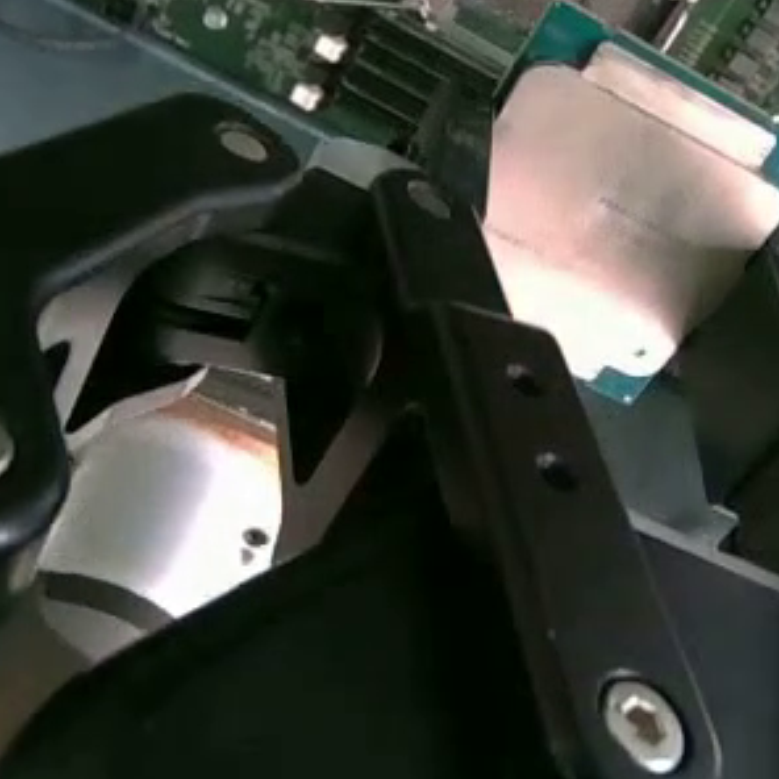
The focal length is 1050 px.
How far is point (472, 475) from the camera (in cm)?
7.6
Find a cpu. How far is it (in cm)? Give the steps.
Location: (627, 219)
Endpoints: (492, 126), (733, 286)
Size in the image = √((733 - 492)² + (286 - 126)²) = 289 px
True size ≈ 4.2 cm
Distance = focal length × true size / size in the image = 1050 × 4.2 / 289 = 15.3 cm
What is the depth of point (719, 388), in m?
0.145
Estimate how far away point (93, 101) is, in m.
0.324
